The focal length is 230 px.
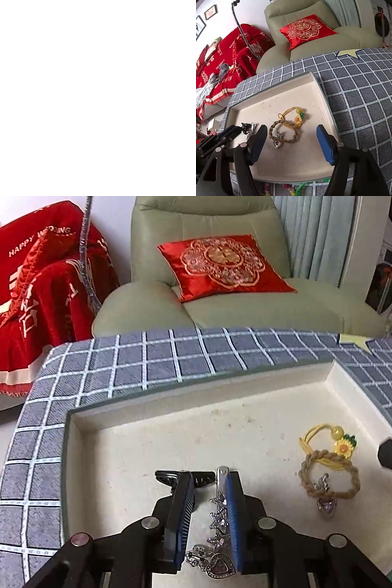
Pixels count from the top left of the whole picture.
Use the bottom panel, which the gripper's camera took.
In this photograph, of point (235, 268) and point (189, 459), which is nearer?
point (189, 459)

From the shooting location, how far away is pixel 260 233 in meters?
0.91

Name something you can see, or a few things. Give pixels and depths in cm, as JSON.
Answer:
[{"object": "star clip", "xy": [221, 516], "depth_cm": 14.3}, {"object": "dark clip", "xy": [200, 478], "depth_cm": 15.7}]

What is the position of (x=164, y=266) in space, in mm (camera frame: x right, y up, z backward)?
(-135, 529, -867)

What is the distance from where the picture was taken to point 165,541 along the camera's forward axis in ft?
0.22

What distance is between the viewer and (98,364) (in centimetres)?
28.3

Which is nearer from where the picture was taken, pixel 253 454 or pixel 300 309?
pixel 253 454

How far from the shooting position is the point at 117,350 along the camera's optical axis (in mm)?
305

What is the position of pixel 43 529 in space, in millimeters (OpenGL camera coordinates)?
(-127, -104, -131)

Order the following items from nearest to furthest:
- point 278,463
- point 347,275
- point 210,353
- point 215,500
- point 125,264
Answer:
1. point 215,500
2. point 278,463
3. point 210,353
4. point 347,275
5. point 125,264

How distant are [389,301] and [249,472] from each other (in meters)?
2.12

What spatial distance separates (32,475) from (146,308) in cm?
47.9

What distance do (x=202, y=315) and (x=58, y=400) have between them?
1.542ft

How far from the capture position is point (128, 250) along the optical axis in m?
1.20

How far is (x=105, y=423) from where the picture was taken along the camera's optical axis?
0.653ft

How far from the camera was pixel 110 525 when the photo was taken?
139 mm

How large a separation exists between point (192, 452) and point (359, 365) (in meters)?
0.29

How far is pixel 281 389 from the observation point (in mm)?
240
